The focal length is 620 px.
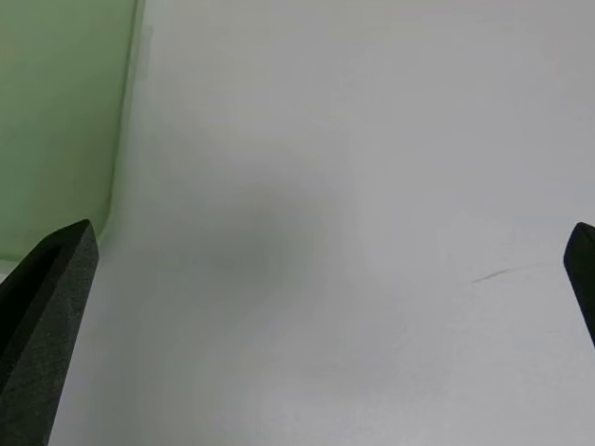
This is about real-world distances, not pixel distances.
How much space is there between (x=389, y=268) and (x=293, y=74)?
118mm

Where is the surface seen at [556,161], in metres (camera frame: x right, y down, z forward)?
(0.141, -0.033, 0.343)

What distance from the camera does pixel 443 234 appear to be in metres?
0.331

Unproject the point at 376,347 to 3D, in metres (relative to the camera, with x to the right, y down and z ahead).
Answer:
(0.041, 0.065, 0.317)

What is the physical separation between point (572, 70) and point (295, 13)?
158 millimetres

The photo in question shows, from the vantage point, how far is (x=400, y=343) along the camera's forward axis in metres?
0.318

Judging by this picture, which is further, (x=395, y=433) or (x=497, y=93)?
(x=497, y=93)

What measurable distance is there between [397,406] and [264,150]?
5.97 inches

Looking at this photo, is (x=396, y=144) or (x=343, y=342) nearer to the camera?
(x=343, y=342)

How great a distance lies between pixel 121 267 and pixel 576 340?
0.241 meters

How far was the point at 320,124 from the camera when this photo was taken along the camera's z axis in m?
0.339

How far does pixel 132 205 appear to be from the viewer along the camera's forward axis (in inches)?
12.78

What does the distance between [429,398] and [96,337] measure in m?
0.174

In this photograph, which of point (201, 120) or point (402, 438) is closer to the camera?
point (402, 438)

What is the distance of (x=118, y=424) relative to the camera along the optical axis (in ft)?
0.991

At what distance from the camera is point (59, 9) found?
0.342 m

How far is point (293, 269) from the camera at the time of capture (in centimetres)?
32.3

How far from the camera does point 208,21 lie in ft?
1.140

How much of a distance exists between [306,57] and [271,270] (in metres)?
0.120

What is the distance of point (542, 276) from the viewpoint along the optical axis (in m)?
0.330

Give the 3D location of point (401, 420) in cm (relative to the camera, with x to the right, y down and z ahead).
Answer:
(5.3, 10.2, 31.1)
